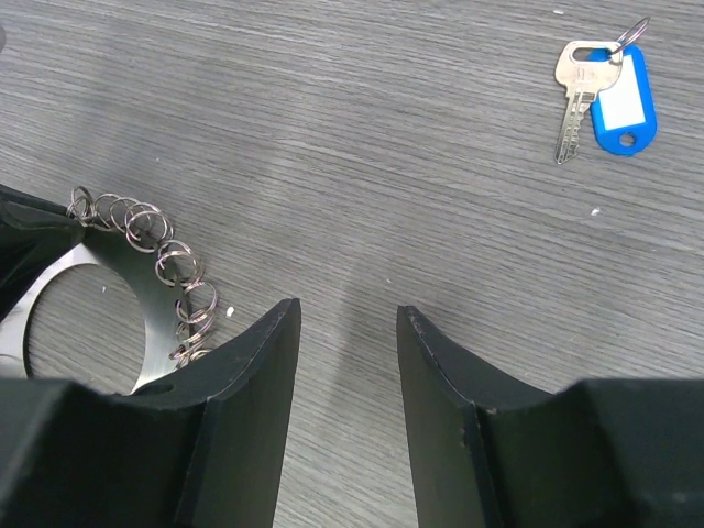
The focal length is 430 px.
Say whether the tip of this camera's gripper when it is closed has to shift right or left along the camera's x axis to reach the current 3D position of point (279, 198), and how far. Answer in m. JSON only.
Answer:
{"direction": "left", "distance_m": 0.034}

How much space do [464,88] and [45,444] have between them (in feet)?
0.663

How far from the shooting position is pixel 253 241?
0.709 ft

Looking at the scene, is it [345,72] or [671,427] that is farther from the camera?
[345,72]

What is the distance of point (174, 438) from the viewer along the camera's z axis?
0.049m

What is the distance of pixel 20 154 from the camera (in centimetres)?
26.3

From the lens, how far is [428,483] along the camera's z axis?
0.294 feet

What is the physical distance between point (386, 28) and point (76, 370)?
0.245 m

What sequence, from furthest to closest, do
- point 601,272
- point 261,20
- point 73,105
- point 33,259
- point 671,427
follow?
point 73,105
point 261,20
point 33,259
point 601,272
point 671,427

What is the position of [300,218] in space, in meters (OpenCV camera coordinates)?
(-0.026, -0.022, 0.211)

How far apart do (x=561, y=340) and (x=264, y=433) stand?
13.3 cm

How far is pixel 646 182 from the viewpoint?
0.173 meters

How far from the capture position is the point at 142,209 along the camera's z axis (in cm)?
23.5

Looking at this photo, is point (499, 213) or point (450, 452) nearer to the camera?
point (450, 452)

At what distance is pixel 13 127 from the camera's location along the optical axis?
0.874 feet

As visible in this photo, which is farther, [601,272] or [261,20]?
[261,20]

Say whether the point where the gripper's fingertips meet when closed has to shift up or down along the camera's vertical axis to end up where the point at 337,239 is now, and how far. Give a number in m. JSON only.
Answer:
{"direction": "up", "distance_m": 0.029}

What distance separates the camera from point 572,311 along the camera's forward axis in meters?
0.175

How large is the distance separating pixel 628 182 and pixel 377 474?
163 mm

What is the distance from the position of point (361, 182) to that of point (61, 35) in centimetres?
21.9

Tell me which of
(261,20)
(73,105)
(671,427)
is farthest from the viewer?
(73,105)

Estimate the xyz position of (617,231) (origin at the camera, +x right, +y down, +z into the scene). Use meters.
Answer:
(0.107, -0.013, 0.174)

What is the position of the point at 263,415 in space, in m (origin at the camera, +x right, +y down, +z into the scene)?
(-0.019, 0.033, 0.093)

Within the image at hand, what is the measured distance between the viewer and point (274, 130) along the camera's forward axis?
219mm

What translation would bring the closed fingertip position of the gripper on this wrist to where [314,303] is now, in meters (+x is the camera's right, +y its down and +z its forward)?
(-0.016, 0.001, 0.055)

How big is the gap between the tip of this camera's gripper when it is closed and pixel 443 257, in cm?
6.3

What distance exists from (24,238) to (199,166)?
85 millimetres
